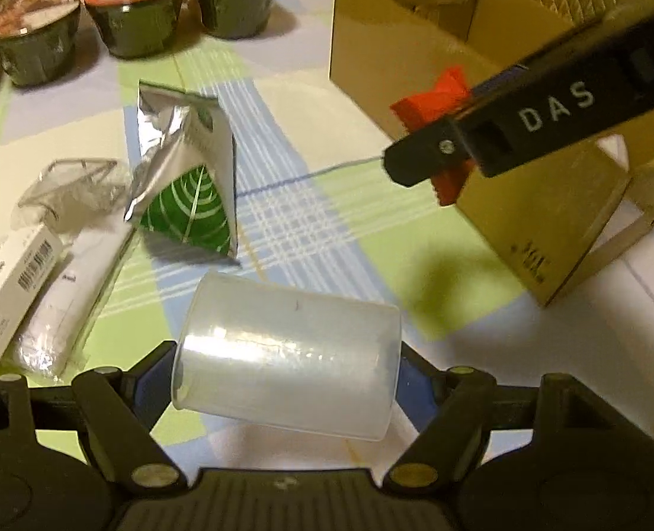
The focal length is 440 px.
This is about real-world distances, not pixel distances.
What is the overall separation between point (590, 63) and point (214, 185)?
271 mm

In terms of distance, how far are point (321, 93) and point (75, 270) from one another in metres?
0.31

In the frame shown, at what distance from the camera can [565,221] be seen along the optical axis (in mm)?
256

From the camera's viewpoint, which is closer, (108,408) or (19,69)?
(108,408)

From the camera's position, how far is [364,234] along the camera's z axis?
0.33 metres

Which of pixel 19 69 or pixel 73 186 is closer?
pixel 73 186

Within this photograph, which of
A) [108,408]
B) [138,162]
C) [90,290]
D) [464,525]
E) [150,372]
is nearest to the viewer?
[464,525]

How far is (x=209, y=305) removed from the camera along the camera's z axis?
0.456 ft

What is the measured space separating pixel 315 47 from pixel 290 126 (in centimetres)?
18.8

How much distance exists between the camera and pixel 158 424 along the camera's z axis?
226mm

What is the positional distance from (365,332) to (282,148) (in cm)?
28.1

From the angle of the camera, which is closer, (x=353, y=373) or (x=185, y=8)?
(x=353, y=373)

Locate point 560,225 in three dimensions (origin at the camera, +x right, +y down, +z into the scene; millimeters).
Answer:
(154, -24, 261)

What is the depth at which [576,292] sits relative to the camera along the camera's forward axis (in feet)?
1.03

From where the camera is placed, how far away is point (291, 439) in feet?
0.76

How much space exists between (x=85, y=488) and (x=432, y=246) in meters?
0.30

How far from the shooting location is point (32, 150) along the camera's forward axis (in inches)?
14.07

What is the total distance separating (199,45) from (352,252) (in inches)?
14.74

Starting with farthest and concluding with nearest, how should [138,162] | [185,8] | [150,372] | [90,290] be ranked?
[185,8] → [138,162] → [90,290] → [150,372]

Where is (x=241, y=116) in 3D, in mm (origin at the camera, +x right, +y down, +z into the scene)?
(-82, -146, 411)

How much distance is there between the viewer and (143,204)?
27.1 centimetres

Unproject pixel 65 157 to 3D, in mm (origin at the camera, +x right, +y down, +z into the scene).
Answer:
(-245, -101, 355)

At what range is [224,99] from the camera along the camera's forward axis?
0.43 m
